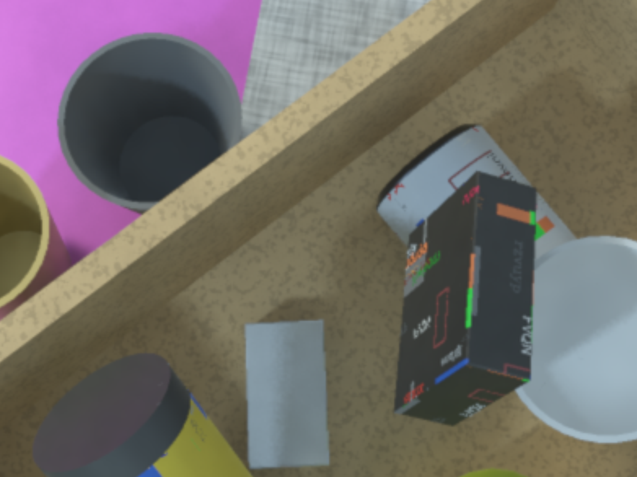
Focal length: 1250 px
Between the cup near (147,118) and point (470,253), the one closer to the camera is point (470,253).
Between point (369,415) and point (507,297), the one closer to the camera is point (507,297).
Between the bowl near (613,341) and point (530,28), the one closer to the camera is the bowl near (613,341).
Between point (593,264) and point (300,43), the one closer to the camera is point (593,264).
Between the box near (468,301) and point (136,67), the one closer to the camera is the box near (468,301).
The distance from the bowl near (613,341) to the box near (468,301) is 10.4 cm.
